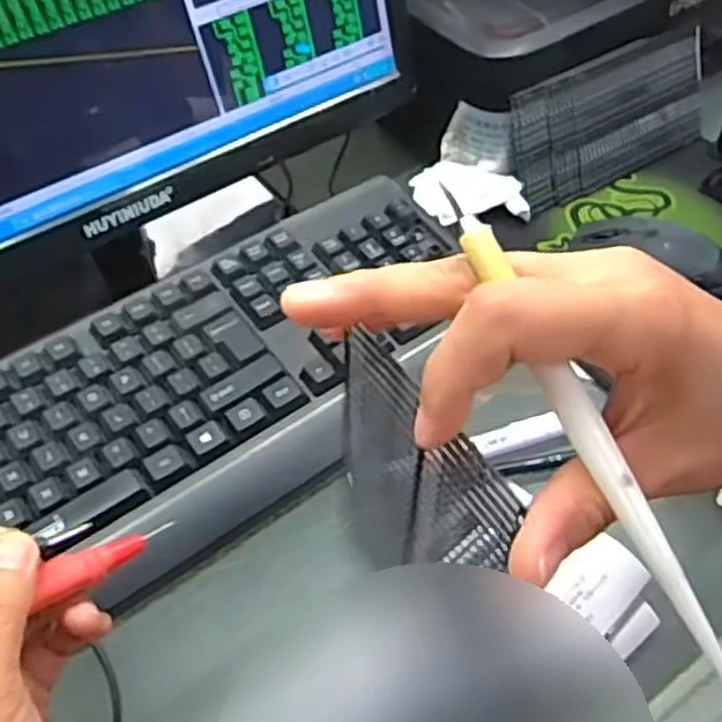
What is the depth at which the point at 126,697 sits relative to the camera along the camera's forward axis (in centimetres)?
38.6

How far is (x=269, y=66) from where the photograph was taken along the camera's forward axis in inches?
20.16

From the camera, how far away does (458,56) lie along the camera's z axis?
0.53 m

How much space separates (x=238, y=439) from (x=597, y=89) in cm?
35.9

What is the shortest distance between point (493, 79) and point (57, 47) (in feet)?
0.86

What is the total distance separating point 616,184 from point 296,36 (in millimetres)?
264

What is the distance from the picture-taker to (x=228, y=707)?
1.244 feet

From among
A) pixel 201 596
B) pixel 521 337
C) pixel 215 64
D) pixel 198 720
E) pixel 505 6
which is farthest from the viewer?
pixel 505 6

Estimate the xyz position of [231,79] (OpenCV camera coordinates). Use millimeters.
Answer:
(-77, -172, 504)

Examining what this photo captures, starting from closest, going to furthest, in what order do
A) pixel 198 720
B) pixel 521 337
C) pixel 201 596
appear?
pixel 521 337
pixel 198 720
pixel 201 596

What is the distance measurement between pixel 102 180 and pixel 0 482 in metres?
0.18

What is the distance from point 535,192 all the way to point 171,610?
1.214 feet

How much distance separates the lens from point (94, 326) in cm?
49.1

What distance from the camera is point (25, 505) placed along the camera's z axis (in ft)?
1.40

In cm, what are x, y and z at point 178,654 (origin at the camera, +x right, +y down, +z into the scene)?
(-8.5, 13.9, 39.8)

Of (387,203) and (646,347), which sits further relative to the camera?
(387,203)

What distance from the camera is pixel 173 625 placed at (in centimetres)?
41.0

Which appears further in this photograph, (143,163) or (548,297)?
(143,163)

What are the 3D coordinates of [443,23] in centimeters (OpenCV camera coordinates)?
(5.6, -22.7, 54.0)

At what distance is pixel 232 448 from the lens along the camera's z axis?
1.465 ft

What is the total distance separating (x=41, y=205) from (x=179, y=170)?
82 mm

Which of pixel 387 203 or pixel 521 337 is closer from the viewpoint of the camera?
pixel 521 337

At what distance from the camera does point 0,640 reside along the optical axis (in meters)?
0.29
